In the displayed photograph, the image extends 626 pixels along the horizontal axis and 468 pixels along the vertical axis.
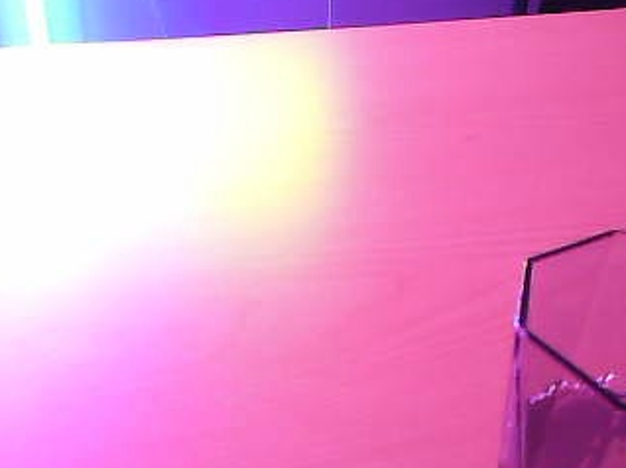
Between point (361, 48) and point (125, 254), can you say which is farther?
point (361, 48)

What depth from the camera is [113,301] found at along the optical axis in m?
0.397

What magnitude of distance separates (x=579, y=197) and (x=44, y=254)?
0.281 metres

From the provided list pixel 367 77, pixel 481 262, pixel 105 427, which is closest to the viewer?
pixel 105 427

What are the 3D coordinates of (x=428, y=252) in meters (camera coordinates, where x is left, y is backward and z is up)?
(-0.056, -0.434, -0.009)

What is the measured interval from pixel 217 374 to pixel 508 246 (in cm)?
16.8

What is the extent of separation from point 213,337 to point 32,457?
8.9 centimetres

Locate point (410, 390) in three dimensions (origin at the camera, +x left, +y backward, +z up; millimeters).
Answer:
(-38, -345, -61)

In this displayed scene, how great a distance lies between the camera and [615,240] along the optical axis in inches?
9.51

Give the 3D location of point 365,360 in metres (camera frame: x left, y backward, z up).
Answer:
(-0.021, -0.361, -0.052)

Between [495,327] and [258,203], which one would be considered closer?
[495,327]

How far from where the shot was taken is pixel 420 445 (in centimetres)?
31.9

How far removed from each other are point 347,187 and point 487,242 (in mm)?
91

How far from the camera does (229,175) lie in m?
0.506

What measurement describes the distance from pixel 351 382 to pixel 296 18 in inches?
67.12

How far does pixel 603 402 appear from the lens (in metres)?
0.187

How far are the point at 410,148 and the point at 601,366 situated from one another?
291 mm

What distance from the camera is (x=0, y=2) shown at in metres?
1.806

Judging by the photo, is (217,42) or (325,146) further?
(217,42)

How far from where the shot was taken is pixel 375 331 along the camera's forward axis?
1.242 ft

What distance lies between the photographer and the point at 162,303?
0.396 meters

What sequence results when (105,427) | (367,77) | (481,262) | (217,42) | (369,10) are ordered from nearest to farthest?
1. (105,427)
2. (481,262)
3. (367,77)
4. (217,42)
5. (369,10)

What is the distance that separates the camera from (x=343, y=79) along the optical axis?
64.2 cm
